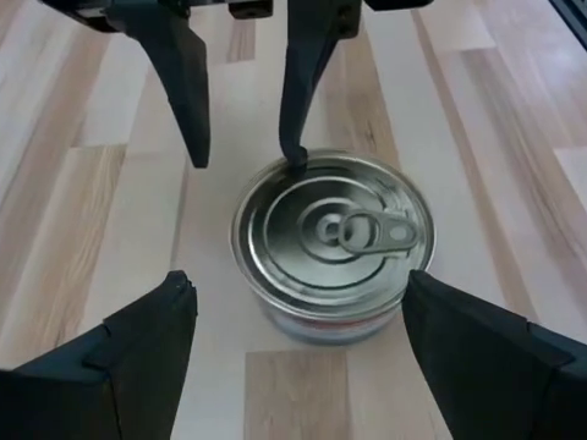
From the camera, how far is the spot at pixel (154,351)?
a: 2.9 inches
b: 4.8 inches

a

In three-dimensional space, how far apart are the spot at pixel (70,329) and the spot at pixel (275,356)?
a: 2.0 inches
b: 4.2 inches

b

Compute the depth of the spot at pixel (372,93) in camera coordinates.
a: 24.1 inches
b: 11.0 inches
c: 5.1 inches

b

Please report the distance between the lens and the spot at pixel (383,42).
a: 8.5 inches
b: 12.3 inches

b

